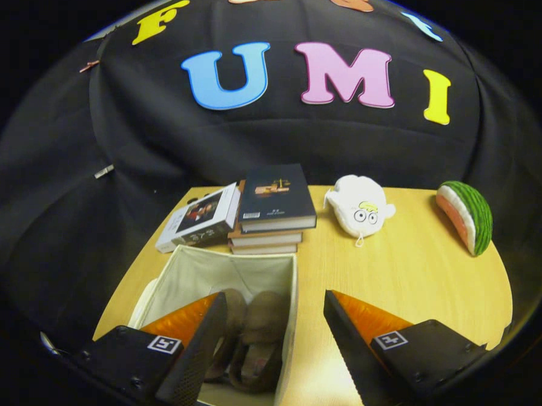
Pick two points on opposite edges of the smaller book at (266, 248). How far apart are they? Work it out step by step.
True size ≈ 16.1 cm
Endpoints: (231, 249), (297, 248)
Size in the image = √((297 − 231)² + (249 − 248)²) = 66 px
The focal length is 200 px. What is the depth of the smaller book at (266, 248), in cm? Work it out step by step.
Distance = focal length × true size / size in the image = 200 × 16.1 / 66 = 48.8 cm
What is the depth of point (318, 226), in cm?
55.2
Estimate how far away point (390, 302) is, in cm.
32.8
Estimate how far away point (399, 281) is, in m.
0.36
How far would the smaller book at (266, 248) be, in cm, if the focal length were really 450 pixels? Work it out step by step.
Distance = focal length × true size / size in the image = 450 × 16.1 / 66 = 109.8 cm
